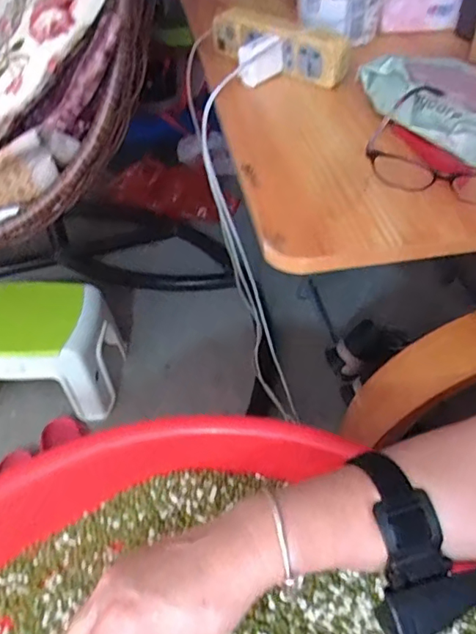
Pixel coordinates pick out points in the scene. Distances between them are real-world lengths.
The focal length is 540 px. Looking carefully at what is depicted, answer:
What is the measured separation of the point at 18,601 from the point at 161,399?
2.713 feet

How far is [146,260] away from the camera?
1.494 m

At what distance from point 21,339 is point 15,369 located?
6.6 centimetres

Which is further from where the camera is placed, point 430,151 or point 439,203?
point 430,151

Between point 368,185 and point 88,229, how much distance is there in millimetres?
1244

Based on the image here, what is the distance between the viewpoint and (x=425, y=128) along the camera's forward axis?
1.727 feet

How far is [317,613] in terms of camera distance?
1.266 feet

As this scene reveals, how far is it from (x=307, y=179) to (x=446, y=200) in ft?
0.421

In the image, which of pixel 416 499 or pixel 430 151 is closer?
pixel 416 499

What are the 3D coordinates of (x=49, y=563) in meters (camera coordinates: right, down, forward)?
(-0.154, 0.201, 0.438)

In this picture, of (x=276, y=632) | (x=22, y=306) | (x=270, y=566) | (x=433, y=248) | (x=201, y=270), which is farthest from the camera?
(x=201, y=270)

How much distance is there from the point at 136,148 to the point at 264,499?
5.165 feet

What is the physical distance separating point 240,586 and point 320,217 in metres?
0.297

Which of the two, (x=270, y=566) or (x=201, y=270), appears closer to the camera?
(x=270, y=566)

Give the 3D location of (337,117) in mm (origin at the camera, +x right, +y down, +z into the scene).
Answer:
(113, -226, 611)

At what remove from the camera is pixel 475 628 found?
37.4 cm

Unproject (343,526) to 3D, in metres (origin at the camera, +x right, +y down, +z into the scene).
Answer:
(0.064, 0.127, 0.323)

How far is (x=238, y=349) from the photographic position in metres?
1.273

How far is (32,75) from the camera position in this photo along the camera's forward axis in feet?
1.941

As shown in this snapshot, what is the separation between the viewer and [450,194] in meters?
0.467

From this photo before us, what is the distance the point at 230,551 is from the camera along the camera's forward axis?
1.013 feet

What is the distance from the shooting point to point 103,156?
2.202ft

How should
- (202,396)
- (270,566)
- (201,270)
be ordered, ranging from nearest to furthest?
(270,566)
(202,396)
(201,270)
